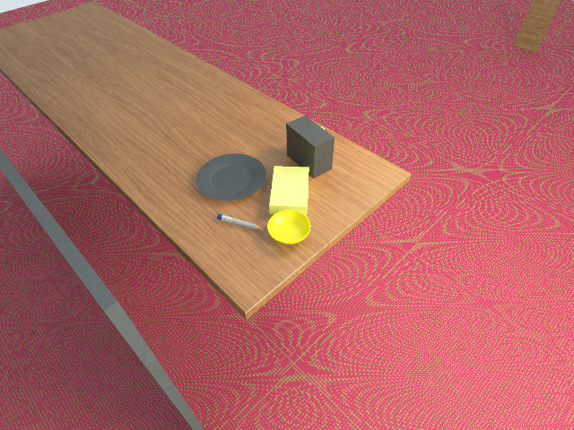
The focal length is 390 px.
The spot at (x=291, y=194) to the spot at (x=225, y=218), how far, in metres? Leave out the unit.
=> 0.182
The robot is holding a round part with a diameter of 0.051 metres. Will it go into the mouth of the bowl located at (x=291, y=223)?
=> yes
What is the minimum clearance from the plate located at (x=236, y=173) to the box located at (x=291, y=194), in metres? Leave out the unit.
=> 0.022
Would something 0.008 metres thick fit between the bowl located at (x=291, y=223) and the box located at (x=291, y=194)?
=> yes
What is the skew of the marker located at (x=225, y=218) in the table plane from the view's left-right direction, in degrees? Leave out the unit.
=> 22
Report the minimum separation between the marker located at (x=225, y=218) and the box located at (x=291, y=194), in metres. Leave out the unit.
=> 0.053
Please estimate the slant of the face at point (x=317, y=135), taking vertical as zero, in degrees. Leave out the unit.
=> 90
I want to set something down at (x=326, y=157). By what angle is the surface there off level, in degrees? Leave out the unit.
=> 90
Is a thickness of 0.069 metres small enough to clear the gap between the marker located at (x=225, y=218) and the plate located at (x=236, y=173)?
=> no
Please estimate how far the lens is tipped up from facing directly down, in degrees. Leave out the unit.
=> 42
